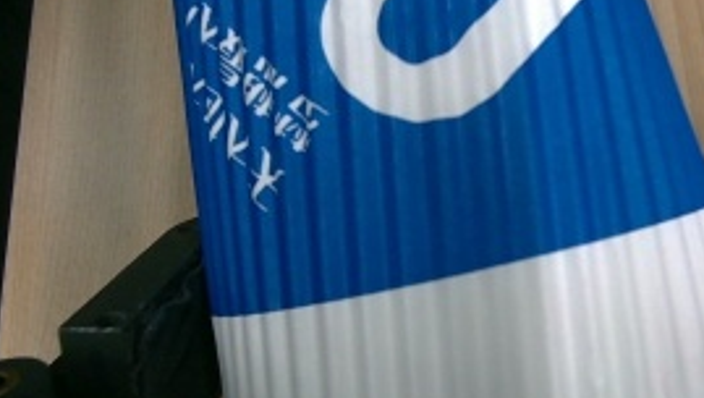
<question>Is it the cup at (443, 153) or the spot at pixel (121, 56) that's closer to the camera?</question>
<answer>The cup at (443, 153)</answer>
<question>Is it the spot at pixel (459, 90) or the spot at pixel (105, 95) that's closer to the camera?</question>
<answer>The spot at pixel (459, 90)</answer>
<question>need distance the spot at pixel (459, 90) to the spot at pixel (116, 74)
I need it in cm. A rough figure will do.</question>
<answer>18 cm</answer>
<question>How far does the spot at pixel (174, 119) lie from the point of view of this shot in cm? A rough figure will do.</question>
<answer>20 cm</answer>
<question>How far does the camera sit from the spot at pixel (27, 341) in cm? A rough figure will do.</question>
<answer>18 cm</answer>
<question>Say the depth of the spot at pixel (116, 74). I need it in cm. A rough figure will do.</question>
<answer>20 cm</answer>
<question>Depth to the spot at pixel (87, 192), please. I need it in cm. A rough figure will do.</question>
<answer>19 cm</answer>
